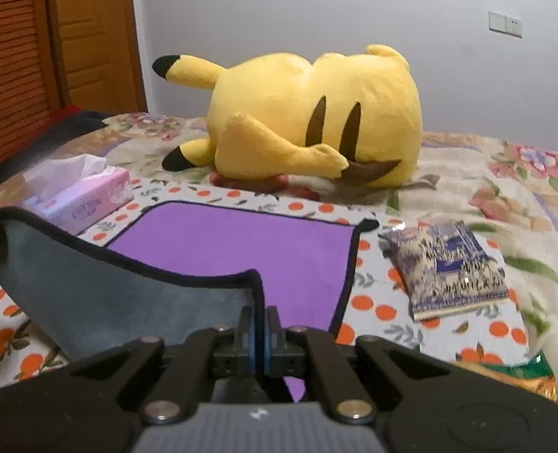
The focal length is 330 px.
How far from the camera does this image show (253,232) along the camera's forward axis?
394 mm

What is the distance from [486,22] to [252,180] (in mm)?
1368

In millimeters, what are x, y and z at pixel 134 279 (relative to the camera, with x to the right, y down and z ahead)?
(-83, 30, 175)

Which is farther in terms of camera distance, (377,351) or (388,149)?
(388,149)

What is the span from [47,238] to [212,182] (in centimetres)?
41.0

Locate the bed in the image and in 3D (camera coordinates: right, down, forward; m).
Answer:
(479, 195), at (0.359, -0.058, 0.505)

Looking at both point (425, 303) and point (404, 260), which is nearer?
point (425, 303)

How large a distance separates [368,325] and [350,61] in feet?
1.390

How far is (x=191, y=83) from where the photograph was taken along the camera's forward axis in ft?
1.872

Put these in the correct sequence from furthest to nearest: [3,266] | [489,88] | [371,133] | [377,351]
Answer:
1. [489,88]
2. [371,133]
3. [3,266]
4. [377,351]

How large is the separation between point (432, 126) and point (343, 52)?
1.759 feet

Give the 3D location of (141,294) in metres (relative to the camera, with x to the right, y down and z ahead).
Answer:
(-0.079, 0.039, 0.174)

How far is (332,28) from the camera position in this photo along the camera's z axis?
131.3 centimetres

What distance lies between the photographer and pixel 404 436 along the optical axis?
1.78 inches

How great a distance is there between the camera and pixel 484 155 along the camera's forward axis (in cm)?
64.4

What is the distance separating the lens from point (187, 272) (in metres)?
0.329

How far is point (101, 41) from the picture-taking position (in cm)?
139.0

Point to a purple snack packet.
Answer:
(448, 269)

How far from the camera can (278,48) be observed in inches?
57.08
